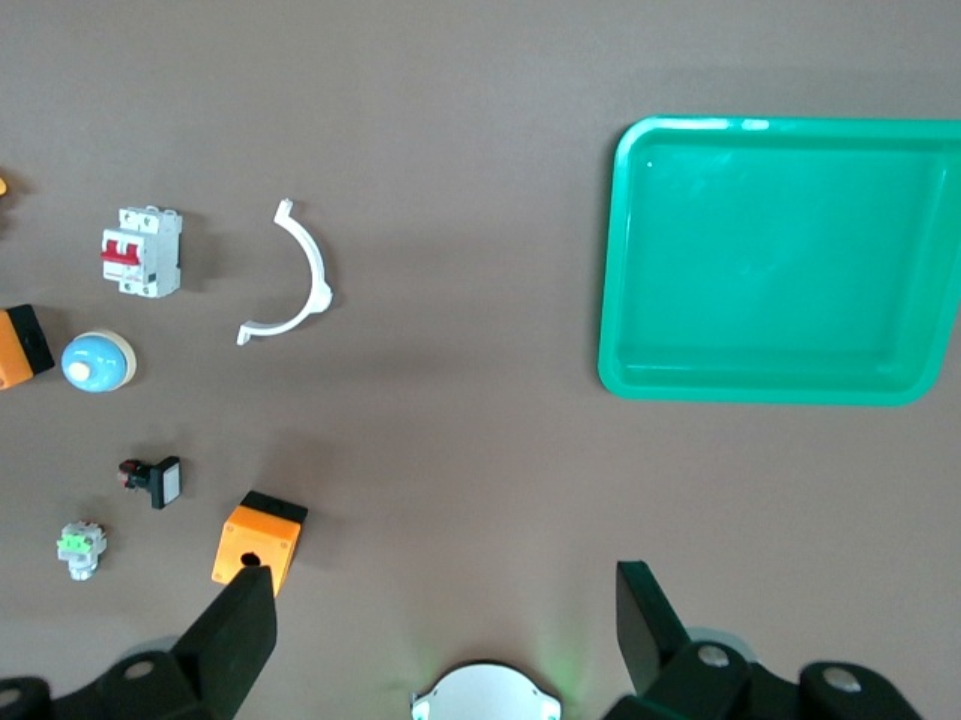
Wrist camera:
(1) How far must the end effector travel sideways and vertically to aim directly at the white curved clamp located at <322, 296>? Reply in plain English.
Solution: It needs 14.3 centimetres left and 7.7 centimetres up.
(2) How far does the white curved clamp located at <322, 296> lie from the point of view of this shot? Reply in plain English.
Solution: 56.5 centimetres or so.
